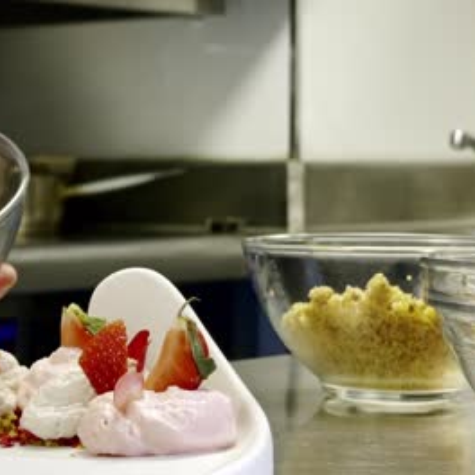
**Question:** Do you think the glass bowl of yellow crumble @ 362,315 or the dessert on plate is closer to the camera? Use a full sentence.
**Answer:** Out of the glass bowl of yellow crumble @ 362,315 and the dessert on plate, closest to the camera is the dessert on plate.

